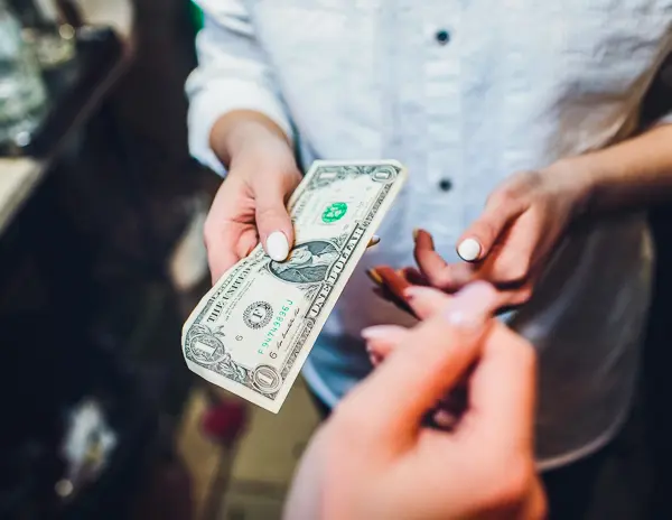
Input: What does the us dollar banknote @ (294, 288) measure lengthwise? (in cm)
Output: That's around 14.6 centimeters.
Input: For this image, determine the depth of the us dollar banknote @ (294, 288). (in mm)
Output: I'd estimate 570 millimeters.
